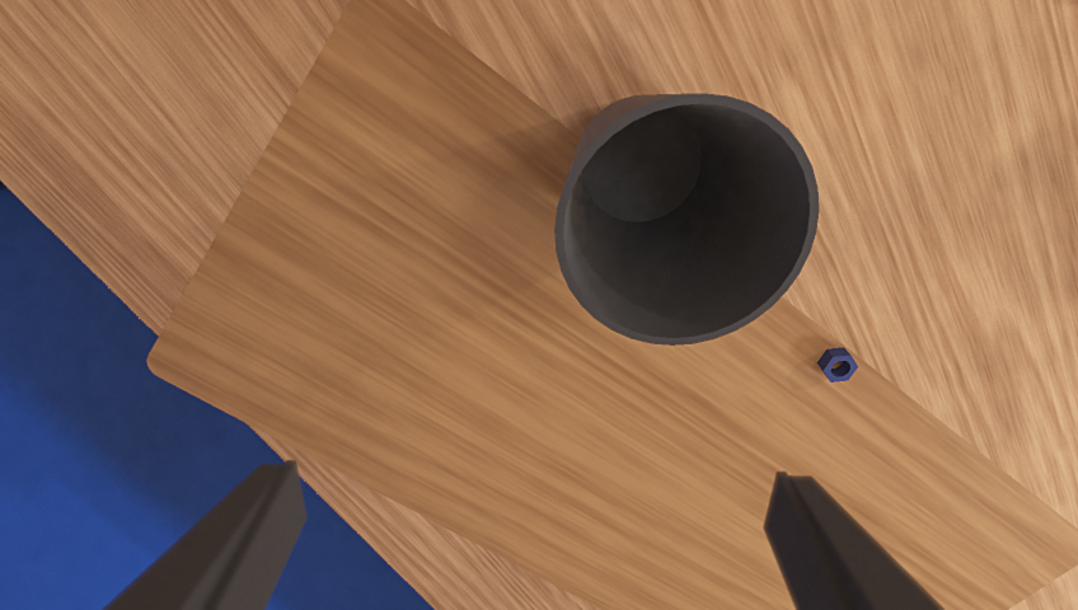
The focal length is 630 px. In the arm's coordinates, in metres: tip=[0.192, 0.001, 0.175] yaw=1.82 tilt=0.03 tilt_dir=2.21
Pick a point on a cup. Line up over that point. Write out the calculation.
Cup: at (684, 216)
Where the gripper would land: (531, 164)
Error right in the image ≈ 0.070 m
Error up in the image ≈ -0.019 m
Image right, in the arm's axes = (cos(yaw), sin(yaw)) = (cos(1.82), sin(1.82)) = (-0.247, 0.969)
Image up, in the arm's axes = (-sin(yaw), cos(yaw)) = (-0.969, -0.247)
Move = error right * image right + error up * image up = 0.070 * (-0.247, 0.969) + (-0.019) * (-0.969, -0.247) = (0.001, 0.073) m
Target = tip + move = (0.192, 0.001) + (0.001, 0.073) = (0.193, 0.074) m
Length of the move = sqrt(0.001^2 + 0.073^2) = 0.073 m
Lined up before moving (within 0.02 m)? 0.073 >= 0.02, so no
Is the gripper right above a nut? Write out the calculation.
Nut: at (839, 371)
Where the gripper would land: (531, 164)
Error right in the image ≈ 0.167 m
Error up in the image ≈ -0.109 m
Image right, in the arm's axes = (cos(yaw), sin(yaw)) = (cos(1.82), sin(1.82)) = (-0.247, 0.969)
Image up, in the arm's axes = (-sin(yaw), cos(yaw)) = (-0.969, -0.247)
Move = error right * image right + error up * image up = 0.167 * (-0.247, 0.969) + (-0.109) * (-0.969, -0.247) = (0.064, 0.189) m
Target = tip + move = (0.192, 0.001) + (0.064, 0.189) = (0.256, 0.190) m
Length of the move = sqrt(0.064^2 + 0.189^2) = 0.200 m
Lined up (within 0.02 m)? 0.200 >= 0.02, so no
